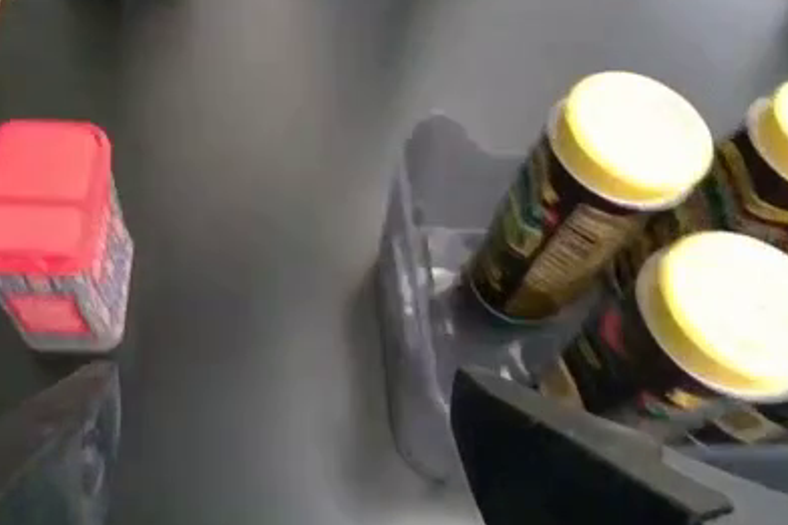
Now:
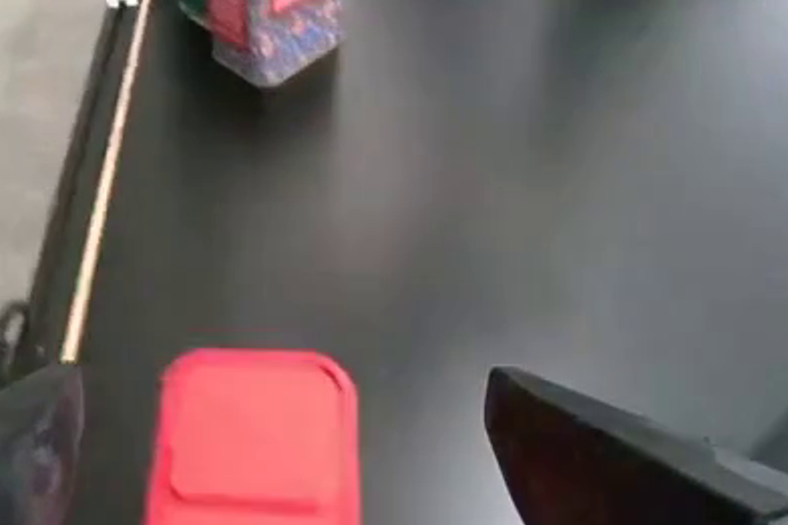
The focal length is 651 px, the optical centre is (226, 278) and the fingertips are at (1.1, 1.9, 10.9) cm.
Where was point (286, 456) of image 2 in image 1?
[59, 176]
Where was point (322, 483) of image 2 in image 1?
[79, 190]
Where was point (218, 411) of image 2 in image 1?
[21, 152]
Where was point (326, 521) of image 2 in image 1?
[79, 210]
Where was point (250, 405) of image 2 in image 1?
[41, 149]
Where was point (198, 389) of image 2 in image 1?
[9, 140]
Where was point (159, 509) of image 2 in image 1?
out of view
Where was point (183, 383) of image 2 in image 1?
[1, 137]
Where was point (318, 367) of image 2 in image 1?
[90, 132]
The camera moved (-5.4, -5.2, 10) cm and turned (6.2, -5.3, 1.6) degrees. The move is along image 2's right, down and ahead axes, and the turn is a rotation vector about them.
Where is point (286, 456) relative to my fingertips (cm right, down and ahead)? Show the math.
Same point in image 1: (59, 176)
Lens distortion: small
Corrected for the turn = (59, 176) rotated by (-6.2, 5.3, -1.6) degrees = (122, 252)
Disparity in y = 252 - 456 = -204 px
Pixels from centre = 252 - 278 = -26 px
Depth = (focal length * move down - pixels from centre * move ahead) / disparity = (651 * (-5.2) - (-26) * 10) / (-204) = (-3385.2 - (-260)) / (-204) = -3125.2 / (-204) = 15.3 cm
Right of the camera = (x - centre x) * depth / focal length = (286 - 226) * 15.3 / 651 = 1.4 cm
Down from the camera = (y - centre y) * depth / focal length = (456 - 278) * 15.3 / 651 = 4.2 cm
Offset = (right, down, depth) - fingertips = (1.4, 4.2, 15.3) - (1.1, 1.9, 10.9) = (0.3, 2.3, 4.4) cm
Would the fingertips close on that exact spot? no
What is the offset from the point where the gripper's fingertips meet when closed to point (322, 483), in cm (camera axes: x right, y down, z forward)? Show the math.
Same point in image 1: (79, 190)
Lens distortion: small
Corrected for the turn = (79, 190) rotated by (-6.2, 5.3, -1.6) degrees = (141, 265)
Disparity in y = 265 - 483 = -218 px
Pixels from centre = 265 - 278 = -13 px
Depth = (focal length * move down - pixels from centre * move ahead) / disparity = (651 * (-5.2) - (-13) * 10) / (-218) = (-3385.2 - (-130)) / (-218) = -3255.2 / (-218) = 14.9 cm
Right of the camera = (x - centre x) * depth / focal length = (322 - 226) * 14.9 / 651 = 2.2 cm
Down from the camera = (y - centre y) * depth / focal length = (483 - 278) * 14.9 / 651 = 4.7 cm
Offset = (right, down, depth) - fingertips = (2.2, 4.7, 14.9) - (1.1, 1.9, 10.9) = (1.1, 2.8, 4.0) cm
Would the fingertips close on that exact spot? no
